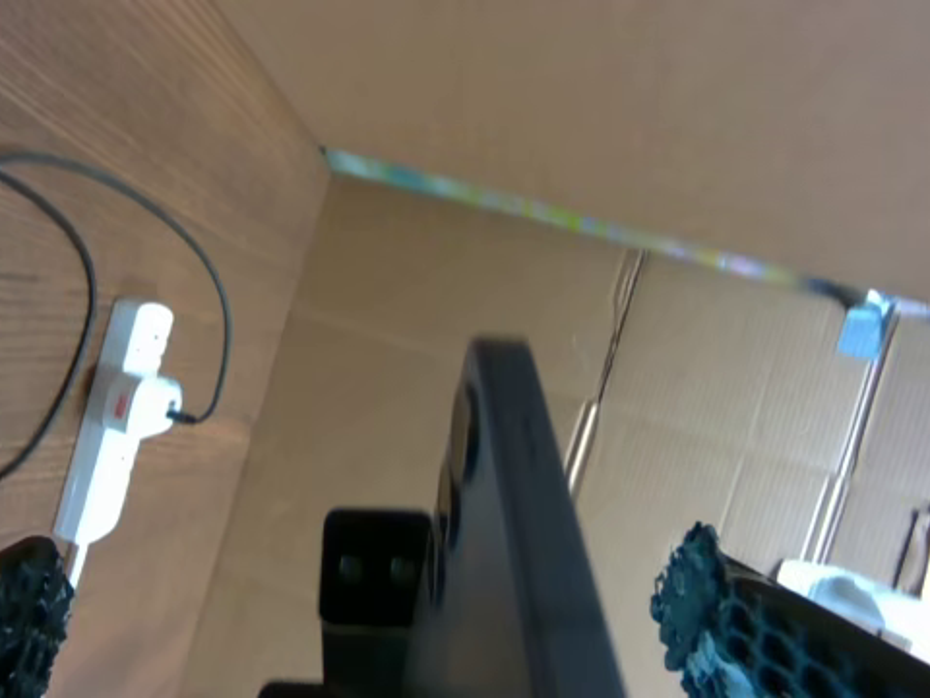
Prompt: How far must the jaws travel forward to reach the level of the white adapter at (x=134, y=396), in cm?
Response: roughly 34.8 centimetres

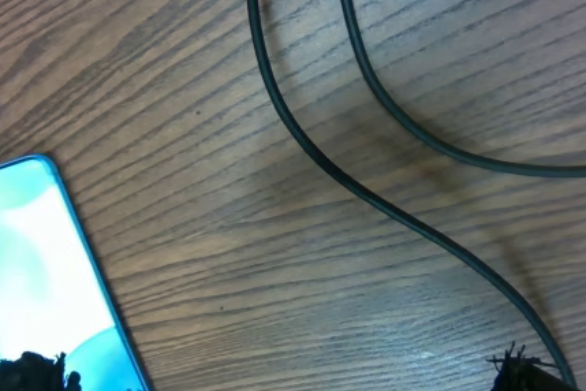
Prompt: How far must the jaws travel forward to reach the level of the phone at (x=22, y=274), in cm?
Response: roughly 14.1 centimetres

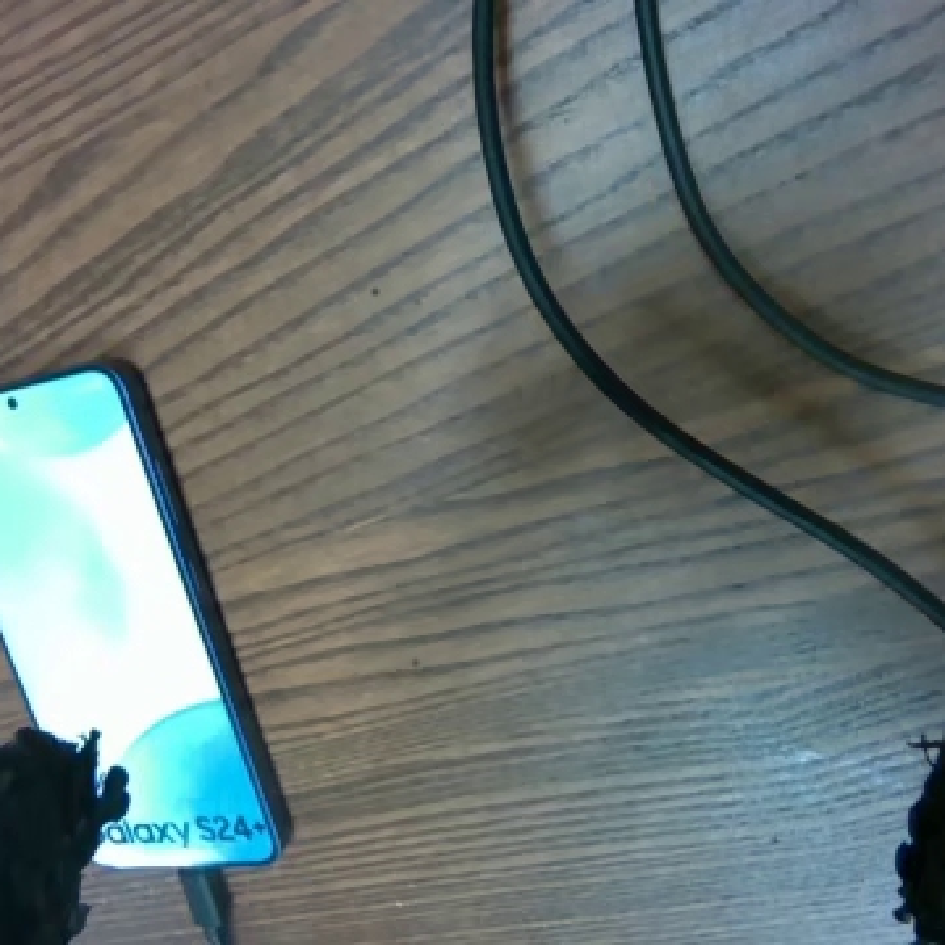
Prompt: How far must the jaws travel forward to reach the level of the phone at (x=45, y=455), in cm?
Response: roughly 14.7 centimetres

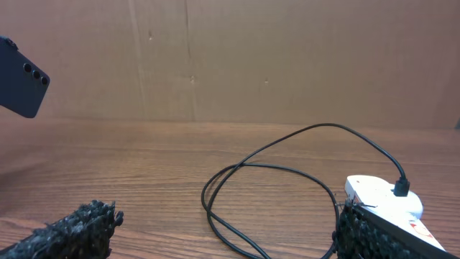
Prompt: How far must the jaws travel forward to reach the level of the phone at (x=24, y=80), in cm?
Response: roughly 25.4 centimetres

